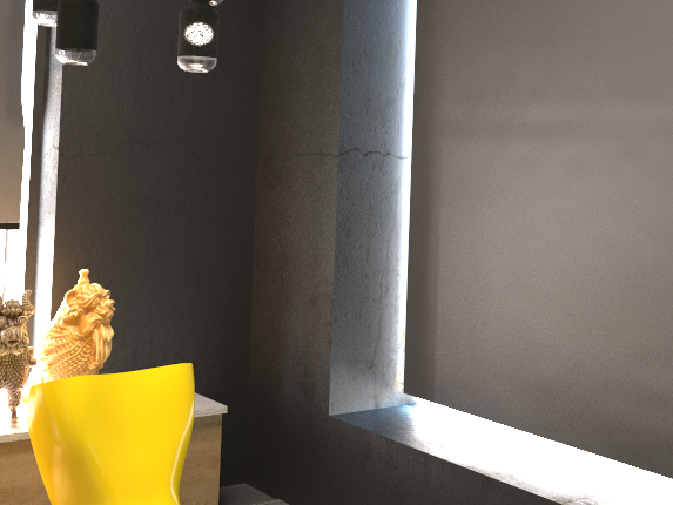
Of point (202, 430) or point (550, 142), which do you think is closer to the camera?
point (550, 142)

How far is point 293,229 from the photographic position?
5178mm

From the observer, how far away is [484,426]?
4.94 meters

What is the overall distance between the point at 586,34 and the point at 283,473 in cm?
257

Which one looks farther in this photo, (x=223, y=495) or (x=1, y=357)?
(x=223, y=495)

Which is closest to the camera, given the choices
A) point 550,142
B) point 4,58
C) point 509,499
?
point 509,499

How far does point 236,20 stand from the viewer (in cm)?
524

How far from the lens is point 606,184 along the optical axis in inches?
166

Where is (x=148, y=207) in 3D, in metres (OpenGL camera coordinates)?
(-0.92, 0.22, -5.05)

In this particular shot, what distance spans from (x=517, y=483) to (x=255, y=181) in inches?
82.3

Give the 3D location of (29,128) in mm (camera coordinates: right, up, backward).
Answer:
(-1468, 586, -4879)

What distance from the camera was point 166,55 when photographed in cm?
502

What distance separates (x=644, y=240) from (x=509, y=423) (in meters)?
1.07

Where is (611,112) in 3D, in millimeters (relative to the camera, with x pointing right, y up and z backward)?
(1097, 561, -4174)

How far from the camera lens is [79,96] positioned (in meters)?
4.76

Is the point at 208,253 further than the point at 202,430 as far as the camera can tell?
Yes

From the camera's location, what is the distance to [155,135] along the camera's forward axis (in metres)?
5.03

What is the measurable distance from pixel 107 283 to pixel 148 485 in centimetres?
133

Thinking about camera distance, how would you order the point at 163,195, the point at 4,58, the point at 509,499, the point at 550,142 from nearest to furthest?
the point at 509,499
the point at 550,142
the point at 4,58
the point at 163,195

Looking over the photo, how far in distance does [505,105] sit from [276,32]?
1321mm

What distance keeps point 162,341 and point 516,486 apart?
1.92 metres

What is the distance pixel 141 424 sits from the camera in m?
3.95

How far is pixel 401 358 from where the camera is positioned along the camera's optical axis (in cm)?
524
